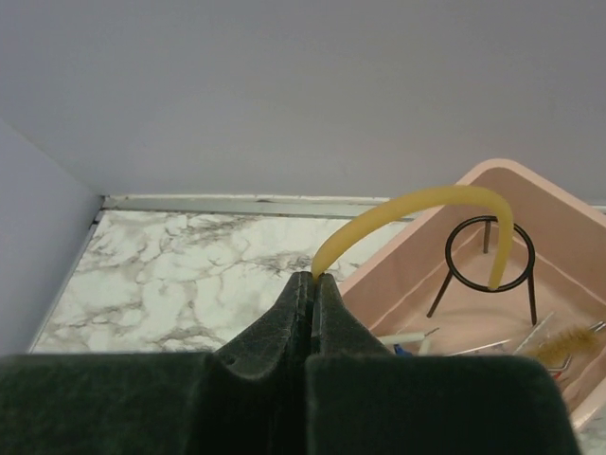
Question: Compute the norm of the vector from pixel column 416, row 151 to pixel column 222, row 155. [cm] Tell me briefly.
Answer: About 28.0 cm.

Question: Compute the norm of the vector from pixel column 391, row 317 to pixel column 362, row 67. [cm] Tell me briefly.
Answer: About 27.8 cm.

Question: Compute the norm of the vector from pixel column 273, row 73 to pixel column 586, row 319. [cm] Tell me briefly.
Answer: About 43.9 cm.

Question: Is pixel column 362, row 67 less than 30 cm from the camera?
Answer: no

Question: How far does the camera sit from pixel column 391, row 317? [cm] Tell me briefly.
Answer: I'd estimate 47.7 cm.

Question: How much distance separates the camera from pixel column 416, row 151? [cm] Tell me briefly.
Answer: About 50.7 cm.

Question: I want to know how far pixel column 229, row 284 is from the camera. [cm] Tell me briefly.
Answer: It's about 61.0 cm away.

